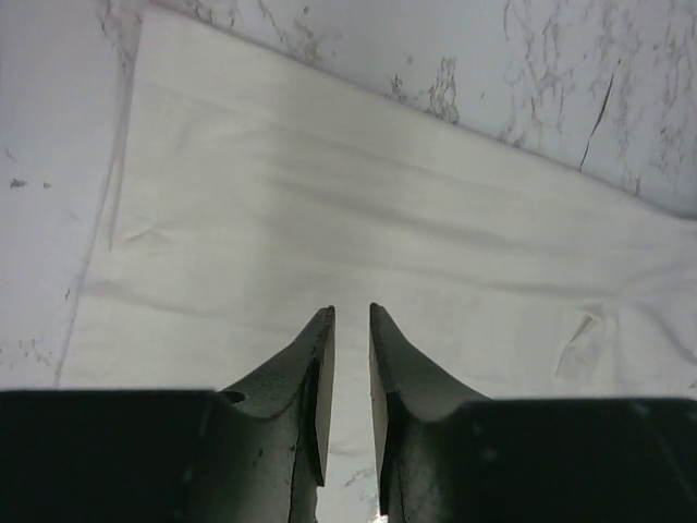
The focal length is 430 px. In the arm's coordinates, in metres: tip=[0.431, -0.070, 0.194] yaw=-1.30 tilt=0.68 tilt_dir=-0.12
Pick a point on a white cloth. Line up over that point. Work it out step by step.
White cloth: at (281, 193)
Spot straight below the gripper: (281, 228)
Gap right in the image ≈ 0.002 m
Gap up in the image ≈ 0.026 m
Image right, in the arm's axes = (cos(yaw), sin(yaw)) = (cos(-1.30), sin(-1.30)) = (0.267, -0.964)
Image up, in the arm's axes = (-sin(yaw), cos(yaw)) = (0.964, 0.267)
Move = gap right * image right + gap up * image up = 0.002 * (0.267, -0.964) + 0.026 * (0.964, 0.267) = (0.026, 0.005) m
Target = tip + move = (0.431, -0.070) + (0.026, 0.005) = (0.457, -0.065) m
Distance to move = sqrt(0.026^2 + 0.005^2) = 0.026 m
Lined up to begin with (within 0.02 m)? 0.026 >= 0.02, so no
